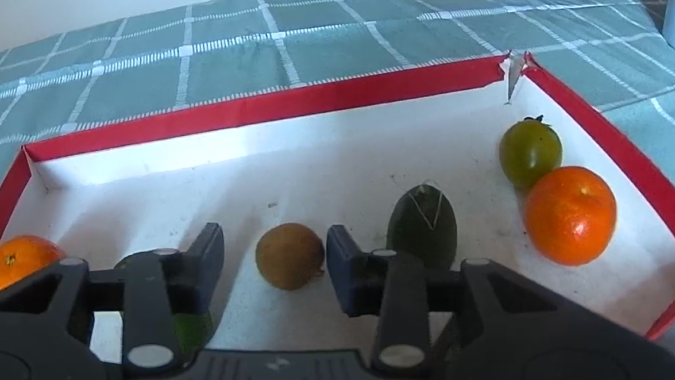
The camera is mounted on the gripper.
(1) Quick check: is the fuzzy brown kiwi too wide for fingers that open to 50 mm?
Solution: No
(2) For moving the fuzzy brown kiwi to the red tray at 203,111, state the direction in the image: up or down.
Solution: Up
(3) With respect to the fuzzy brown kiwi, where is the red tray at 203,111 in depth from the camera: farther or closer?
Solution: Farther
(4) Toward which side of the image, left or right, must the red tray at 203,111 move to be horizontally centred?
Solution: Right
